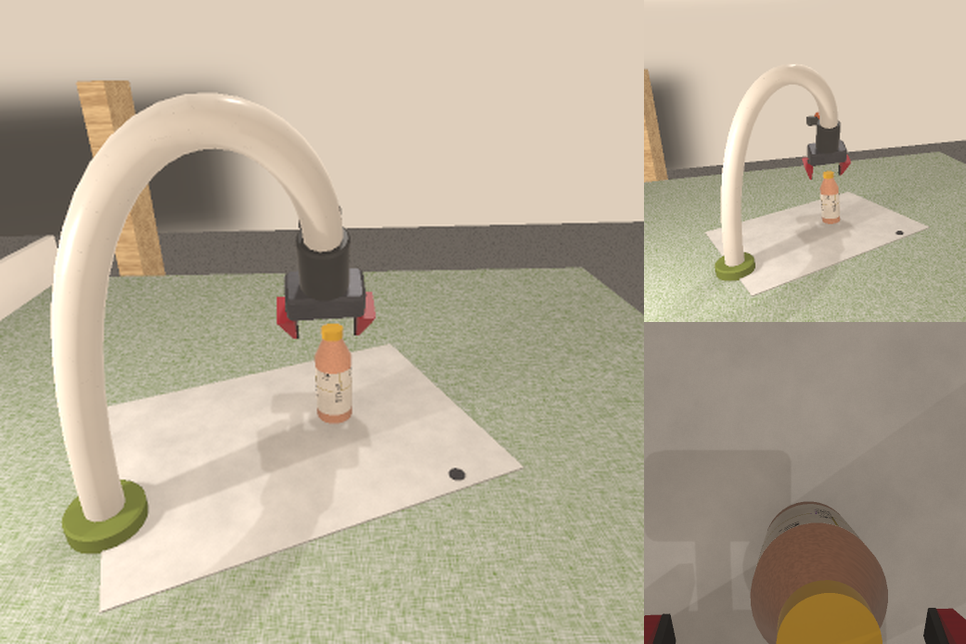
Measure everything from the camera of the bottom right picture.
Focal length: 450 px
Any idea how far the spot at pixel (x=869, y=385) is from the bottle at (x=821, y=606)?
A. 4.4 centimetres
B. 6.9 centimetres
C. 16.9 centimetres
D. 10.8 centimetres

C

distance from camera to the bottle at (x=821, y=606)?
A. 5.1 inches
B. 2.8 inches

A

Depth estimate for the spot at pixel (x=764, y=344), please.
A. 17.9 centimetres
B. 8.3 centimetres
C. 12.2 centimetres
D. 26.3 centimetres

D

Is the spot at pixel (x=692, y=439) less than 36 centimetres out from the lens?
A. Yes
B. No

A

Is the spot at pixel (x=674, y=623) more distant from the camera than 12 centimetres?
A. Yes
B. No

A

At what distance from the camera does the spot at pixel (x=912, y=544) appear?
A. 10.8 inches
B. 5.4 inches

A

